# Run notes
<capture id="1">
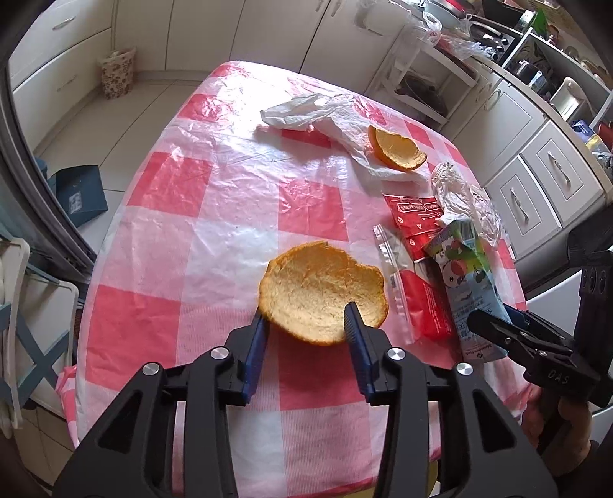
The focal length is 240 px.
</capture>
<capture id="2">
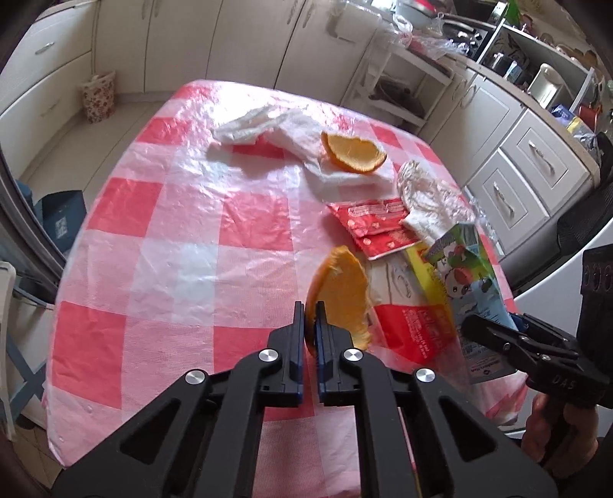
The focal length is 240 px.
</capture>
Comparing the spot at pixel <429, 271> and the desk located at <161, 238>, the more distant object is the spot at pixel <429, 271>.
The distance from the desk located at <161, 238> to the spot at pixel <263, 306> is 8.5 centimeters.
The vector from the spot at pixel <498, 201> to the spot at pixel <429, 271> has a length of 74.0 centimeters.
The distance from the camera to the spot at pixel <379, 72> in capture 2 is 77.3 centimeters.
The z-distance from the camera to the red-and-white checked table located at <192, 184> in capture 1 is 15.2 centimeters.
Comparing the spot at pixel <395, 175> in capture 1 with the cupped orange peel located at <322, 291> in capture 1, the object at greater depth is the spot at pixel <395, 175> in capture 1.
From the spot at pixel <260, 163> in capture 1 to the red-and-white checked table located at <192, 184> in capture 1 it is 6.0 centimeters.
